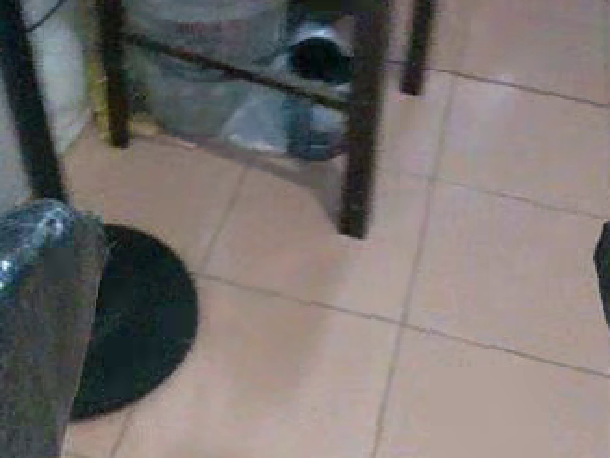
Is point (247,264) in excess of 2000 mm from the lens? (Y/N) Answer: N.
Is point (462,184) in excess of 600 mm from the lens? (Y/N) Answer: Y.
Is point (240,165) in excess of 2000 mm from the lens? (Y/N) Answer: N.
Is point (395,342) in excess of 430 mm from the lens? (Y/N) Answer: Y.
Is point (245,56) in excess of 500 mm from the lens? (Y/N) Answer: Y.
Is point (121,78) in excess of 790 mm from the lens? (Y/N) Answer: Y.
